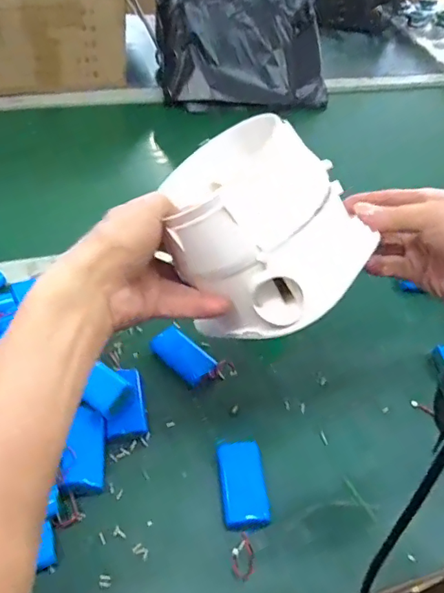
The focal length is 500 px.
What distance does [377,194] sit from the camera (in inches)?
15.94

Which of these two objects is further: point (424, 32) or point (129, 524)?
point (424, 32)

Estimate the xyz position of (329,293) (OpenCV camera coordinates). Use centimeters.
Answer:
(7.2, -0.2, 33.4)

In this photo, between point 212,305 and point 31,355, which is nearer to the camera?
point 31,355

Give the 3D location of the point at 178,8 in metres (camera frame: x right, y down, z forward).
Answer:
(-0.078, -0.507, 0.858)

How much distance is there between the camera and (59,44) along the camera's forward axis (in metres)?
0.814

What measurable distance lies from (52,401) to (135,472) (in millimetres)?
209

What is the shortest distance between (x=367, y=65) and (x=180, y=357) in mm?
1103

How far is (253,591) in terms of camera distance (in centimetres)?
38.9

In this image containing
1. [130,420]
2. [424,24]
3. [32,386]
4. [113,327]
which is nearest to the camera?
[32,386]

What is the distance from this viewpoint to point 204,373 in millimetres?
498

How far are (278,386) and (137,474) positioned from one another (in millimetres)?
166

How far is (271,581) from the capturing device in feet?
1.306

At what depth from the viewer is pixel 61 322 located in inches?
10.40

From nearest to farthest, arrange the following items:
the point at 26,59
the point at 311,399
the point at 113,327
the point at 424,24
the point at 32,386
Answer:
the point at 32,386
the point at 113,327
the point at 311,399
the point at 26,59
the point at 424,24

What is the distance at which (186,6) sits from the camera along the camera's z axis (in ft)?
2.782

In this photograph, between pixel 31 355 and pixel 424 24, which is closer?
pixel 31 355

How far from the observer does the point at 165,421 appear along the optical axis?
474 mm

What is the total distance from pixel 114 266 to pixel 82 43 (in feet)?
2.317

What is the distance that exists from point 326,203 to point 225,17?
68.4cm

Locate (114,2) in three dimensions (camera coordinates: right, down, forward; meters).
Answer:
(-0.180, -0.488, 0.807)

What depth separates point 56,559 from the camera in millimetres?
381

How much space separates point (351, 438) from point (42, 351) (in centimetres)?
33.4
